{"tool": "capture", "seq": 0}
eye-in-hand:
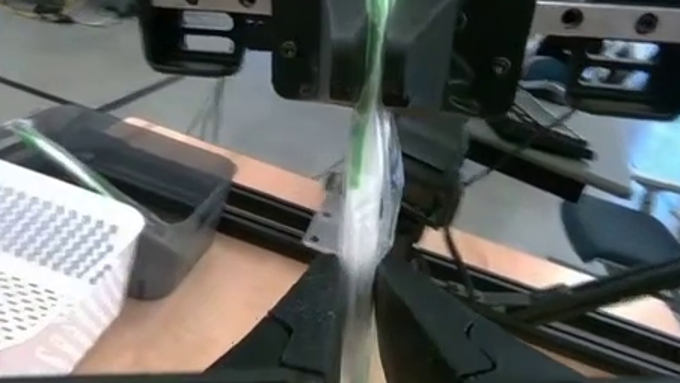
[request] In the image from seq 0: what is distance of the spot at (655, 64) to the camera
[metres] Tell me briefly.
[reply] Approximately 0.16m.
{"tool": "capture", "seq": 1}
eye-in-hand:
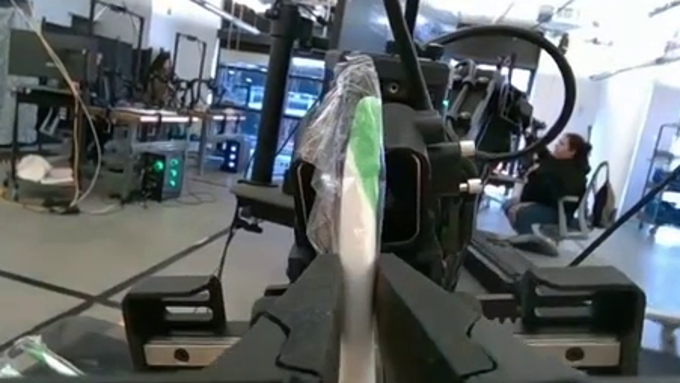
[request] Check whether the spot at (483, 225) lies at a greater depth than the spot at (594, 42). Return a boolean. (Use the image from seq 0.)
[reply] true
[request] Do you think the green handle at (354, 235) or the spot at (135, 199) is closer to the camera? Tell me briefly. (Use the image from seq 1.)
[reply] The green handle at (354, 235) is in front.
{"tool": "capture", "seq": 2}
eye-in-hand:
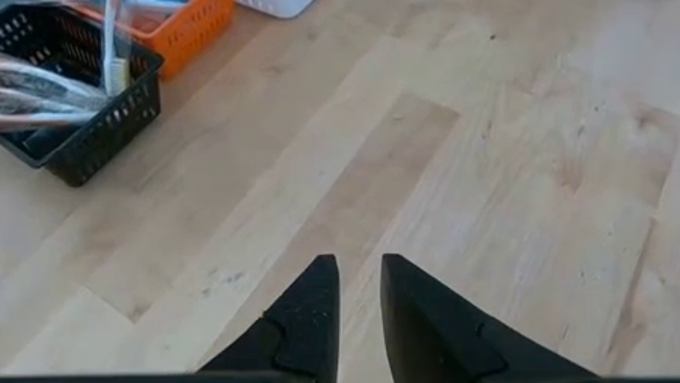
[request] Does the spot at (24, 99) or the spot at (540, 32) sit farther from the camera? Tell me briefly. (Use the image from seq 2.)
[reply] The spot at (540, 32) is deeper.
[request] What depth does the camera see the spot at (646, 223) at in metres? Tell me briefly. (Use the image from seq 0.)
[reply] Roughly 1.94m.
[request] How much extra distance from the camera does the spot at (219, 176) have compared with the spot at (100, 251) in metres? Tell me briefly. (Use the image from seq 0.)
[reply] The spot at (219, 176) sits 0.09m further back.
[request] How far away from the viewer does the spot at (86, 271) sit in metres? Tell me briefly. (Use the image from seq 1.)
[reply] Around 2.88m.
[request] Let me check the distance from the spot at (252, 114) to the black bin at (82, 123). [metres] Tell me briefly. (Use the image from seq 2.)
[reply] Roughly 0.12m.
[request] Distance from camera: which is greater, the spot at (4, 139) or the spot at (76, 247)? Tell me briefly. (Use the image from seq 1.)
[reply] Looks like the spot at (4, 139).
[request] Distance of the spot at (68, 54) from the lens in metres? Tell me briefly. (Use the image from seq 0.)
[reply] Depth: 3.17m.
